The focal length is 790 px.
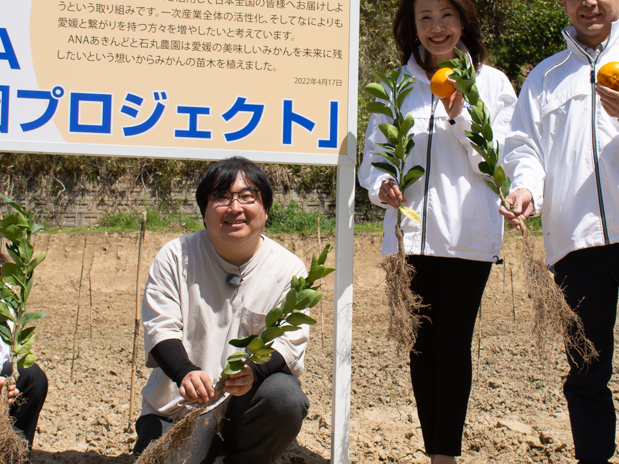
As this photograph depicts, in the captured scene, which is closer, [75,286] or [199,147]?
[199,147]

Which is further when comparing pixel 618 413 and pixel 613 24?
pixel 618 413

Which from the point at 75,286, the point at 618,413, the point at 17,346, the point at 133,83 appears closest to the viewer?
the point at 17,346

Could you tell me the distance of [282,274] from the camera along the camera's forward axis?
8.53ft

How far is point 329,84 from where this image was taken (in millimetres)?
2782

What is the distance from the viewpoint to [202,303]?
2.52 m

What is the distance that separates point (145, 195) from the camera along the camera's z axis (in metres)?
8.30

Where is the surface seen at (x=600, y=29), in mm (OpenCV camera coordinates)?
(906, -630, 2378)

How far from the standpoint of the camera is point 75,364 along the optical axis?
465 centimetres

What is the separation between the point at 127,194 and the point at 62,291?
1636mm

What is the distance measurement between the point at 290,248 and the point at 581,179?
504cm

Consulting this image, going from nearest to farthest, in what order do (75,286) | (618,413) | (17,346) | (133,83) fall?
(17,346) → (133,83) → (618,413) → (75,286)

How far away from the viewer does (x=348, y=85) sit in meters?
2.80

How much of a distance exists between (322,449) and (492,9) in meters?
8.53

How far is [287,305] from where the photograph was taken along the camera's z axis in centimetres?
227

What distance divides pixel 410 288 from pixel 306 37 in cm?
97

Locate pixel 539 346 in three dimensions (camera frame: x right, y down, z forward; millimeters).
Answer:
(696, 344, 2377)

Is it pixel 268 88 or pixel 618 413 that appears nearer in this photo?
pixel 268 88

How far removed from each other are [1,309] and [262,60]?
3.91ft

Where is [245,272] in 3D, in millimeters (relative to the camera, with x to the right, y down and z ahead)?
(-207, 129, 2561)

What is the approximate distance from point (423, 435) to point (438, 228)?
27.9 inches

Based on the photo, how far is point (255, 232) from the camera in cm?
251

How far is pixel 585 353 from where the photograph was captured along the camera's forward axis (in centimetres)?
230
